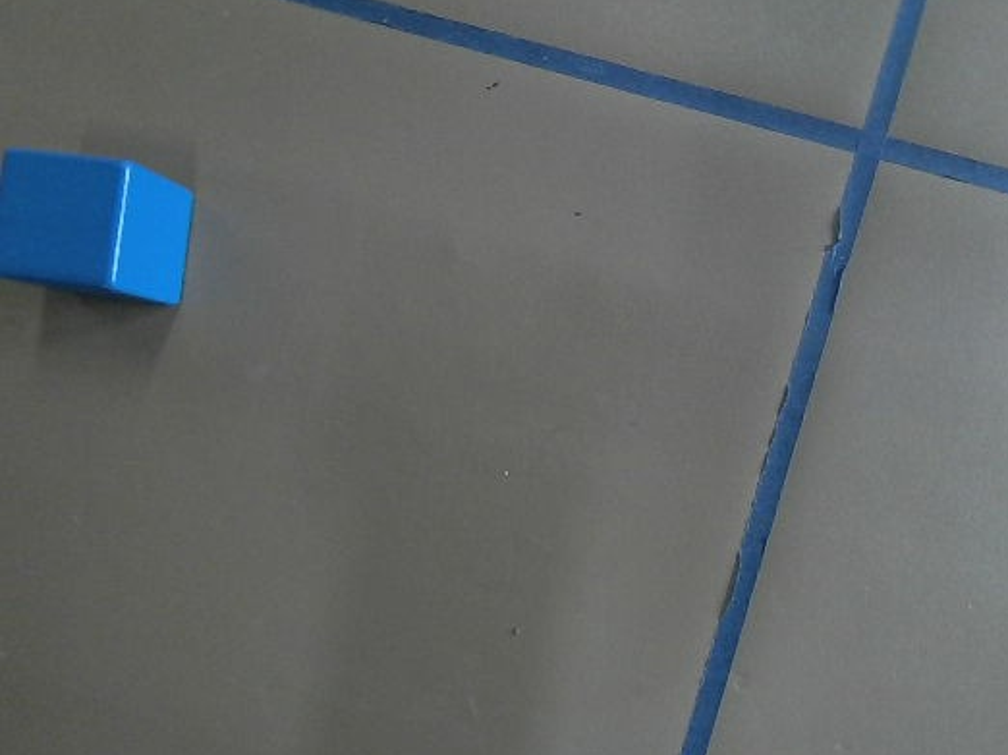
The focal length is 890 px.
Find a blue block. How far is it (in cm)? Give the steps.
Position in the image: (97, 224)
Endpoints: (82, 290), (102, 159)
Apparent span = sqrt((102 - 82)**2 + (290 - 159)**2) = 133 px
Actual span ~ 5.0 cm
Distance from the camera = focal length * actual span / apparent span = 890 * 5.0 / 133 = 33.5 cm
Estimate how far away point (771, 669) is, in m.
0.370
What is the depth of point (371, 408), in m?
0.378
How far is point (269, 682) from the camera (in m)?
0.379
